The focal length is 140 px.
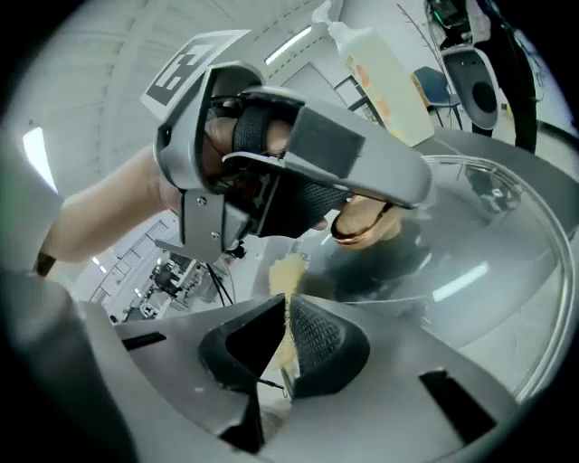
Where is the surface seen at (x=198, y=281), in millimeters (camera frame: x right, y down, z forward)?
(-1991, 1190, 2587)

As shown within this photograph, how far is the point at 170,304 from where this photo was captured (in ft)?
6.277

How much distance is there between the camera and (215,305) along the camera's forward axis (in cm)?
222.8

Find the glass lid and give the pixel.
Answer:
(462, 282)

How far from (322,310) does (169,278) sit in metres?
3.941

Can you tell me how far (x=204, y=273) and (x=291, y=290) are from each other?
3.430 m

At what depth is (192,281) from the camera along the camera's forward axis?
2572mm

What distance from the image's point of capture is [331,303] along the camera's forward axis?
0.229ft

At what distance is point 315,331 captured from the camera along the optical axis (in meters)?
0.061

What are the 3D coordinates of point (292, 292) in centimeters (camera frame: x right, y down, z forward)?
(0.3, 4.9, 9.7)

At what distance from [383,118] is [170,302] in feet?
11.443

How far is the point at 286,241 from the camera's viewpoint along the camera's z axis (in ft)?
0.979

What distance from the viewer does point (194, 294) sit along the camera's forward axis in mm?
2449

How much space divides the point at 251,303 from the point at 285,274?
4.6cm

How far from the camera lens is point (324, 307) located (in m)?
0.066
